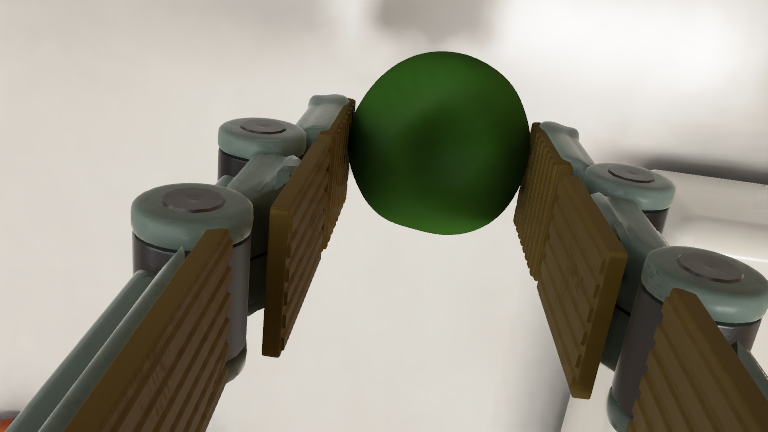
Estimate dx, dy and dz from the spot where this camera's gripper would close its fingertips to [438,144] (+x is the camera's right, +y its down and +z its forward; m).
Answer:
(0.001, -0.012, 0.006)

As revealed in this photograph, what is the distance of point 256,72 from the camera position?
393 millimetres

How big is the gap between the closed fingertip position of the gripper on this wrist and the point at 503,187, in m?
0.02

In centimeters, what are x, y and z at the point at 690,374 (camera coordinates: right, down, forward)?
(4.5, 2.4, 10.8)

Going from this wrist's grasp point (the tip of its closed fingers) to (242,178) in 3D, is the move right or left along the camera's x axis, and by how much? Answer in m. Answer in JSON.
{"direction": "left", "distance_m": 0.043}

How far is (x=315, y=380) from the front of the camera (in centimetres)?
46.7

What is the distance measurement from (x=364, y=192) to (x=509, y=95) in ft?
0.16

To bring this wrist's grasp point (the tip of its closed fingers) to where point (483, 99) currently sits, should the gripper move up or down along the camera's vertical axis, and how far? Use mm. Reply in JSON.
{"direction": "up", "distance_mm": 24}

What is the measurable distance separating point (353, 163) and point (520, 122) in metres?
0.05

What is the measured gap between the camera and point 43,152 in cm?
41.9

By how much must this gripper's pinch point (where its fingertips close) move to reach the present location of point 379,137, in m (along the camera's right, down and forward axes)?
(-0.016, -0.014, 0.000)

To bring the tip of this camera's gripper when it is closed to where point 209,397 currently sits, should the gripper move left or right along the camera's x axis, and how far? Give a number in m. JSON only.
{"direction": "left", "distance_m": 0.043}

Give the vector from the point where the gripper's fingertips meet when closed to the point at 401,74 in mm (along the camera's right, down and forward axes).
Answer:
(-9, -32, 4)

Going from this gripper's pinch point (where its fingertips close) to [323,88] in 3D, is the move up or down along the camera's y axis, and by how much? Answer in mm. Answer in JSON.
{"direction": "up", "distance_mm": 61}

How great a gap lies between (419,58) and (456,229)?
5.0 centimetres

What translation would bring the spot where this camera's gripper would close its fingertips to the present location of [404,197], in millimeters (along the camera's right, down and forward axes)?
(-9, 2, 5)

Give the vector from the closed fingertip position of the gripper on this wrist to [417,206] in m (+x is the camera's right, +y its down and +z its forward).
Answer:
(-0.005, 0.005, 0.007)

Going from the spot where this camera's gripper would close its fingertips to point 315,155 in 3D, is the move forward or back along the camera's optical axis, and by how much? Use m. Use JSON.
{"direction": "back", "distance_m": 0.037}

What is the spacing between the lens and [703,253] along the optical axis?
0.434ft

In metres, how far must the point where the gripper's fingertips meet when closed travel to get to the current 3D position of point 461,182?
0.009
